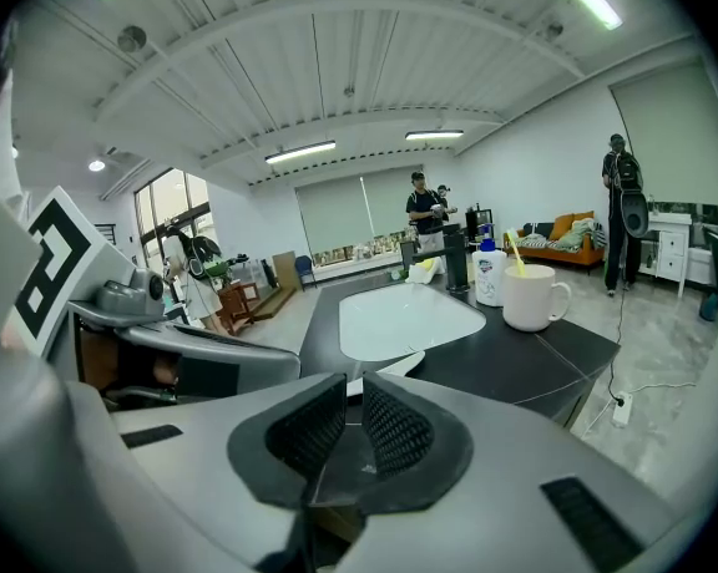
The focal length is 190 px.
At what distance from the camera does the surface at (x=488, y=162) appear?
About 3232 millimetres.
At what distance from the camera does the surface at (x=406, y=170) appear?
About 4312 millimetres.
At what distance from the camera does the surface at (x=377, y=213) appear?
About 4560 millimetres.
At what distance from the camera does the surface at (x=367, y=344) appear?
About 347 millimetres.
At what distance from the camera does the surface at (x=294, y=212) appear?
About 4294 millimetres.
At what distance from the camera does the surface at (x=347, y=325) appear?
About 442 millimetres.
